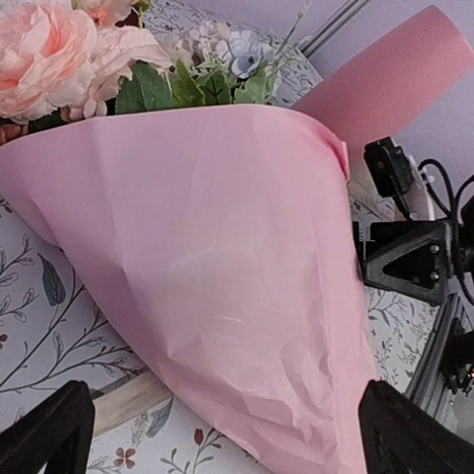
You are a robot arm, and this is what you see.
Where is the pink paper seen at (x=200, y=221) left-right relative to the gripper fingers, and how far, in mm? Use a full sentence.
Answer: With respect to the gripper tips, the lateral displacement of the pink paper seen at (x=200, y=221) is 12 mm left.
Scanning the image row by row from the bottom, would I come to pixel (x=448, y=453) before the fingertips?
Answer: Yes.
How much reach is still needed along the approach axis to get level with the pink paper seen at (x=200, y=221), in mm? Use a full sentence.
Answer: The forward offset of the pink paper seen at (x=200, y=221) from the gripper's fingertips along the approach axis is 85 mm.
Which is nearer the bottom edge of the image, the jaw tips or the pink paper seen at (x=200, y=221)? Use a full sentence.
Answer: The jaw tips are nearer the bottom of the image than the pink paper seen at (x=200, y=221).
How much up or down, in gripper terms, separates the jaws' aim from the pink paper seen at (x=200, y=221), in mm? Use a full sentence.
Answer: In the wrist camera image, the vertical offset of the pink paper seen at (x=200, y=221) from the gripper's pointing line is 23 mm up.
